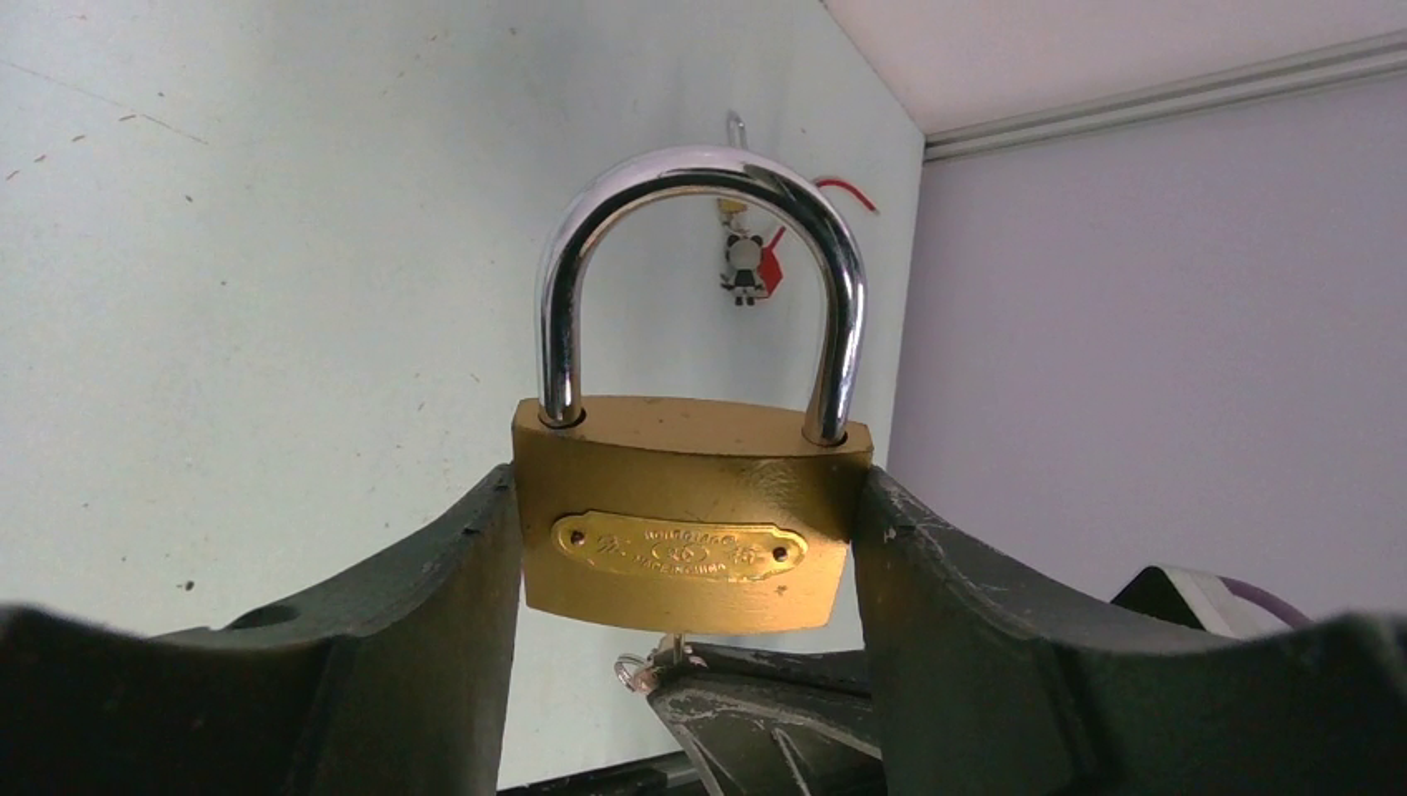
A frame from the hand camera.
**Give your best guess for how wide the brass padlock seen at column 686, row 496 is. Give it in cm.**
5.5 cm

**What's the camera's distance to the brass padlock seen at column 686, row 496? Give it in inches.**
5.2 in

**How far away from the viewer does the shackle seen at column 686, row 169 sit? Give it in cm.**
10.5 cm

